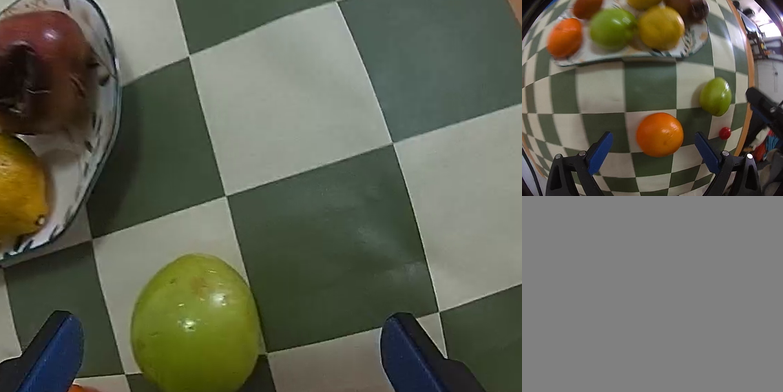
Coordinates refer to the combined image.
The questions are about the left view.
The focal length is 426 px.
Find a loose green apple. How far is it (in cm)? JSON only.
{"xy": [196, 330], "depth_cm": 15.2}
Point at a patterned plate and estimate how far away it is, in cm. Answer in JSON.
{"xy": [90, 172], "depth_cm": 19.8}
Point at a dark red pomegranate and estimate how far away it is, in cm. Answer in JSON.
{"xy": [34, 72], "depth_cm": 16.9}
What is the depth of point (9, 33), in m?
0.165
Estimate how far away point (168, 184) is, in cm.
21.0
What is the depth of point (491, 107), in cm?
16.1
